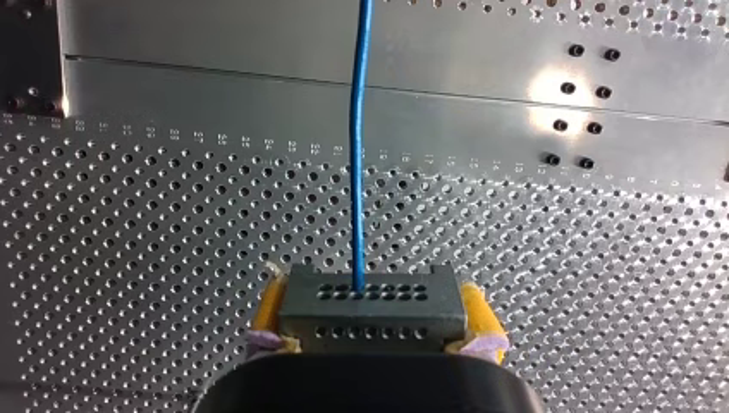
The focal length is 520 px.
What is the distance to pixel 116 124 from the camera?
0.44 meters

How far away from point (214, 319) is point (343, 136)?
216 millimetres

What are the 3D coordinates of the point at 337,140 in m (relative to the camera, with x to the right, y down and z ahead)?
(-0.025, -0.069, 0.445)

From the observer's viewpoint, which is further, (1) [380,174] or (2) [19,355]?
(2) [19,355]

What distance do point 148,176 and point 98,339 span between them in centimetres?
17.6

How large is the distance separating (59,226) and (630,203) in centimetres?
51.2

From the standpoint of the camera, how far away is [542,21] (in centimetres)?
41.7

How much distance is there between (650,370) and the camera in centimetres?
52.1

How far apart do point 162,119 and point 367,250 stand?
0.689 feet

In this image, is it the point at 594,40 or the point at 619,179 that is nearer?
the point at 594,40

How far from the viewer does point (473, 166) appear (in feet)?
1.49

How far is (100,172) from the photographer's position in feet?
1.48

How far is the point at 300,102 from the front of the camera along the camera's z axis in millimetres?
435

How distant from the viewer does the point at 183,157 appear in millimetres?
448

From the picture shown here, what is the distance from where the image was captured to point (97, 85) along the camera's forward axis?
16.90 inches

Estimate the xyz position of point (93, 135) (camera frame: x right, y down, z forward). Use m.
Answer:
(-0.232, -0.073, 0.442)
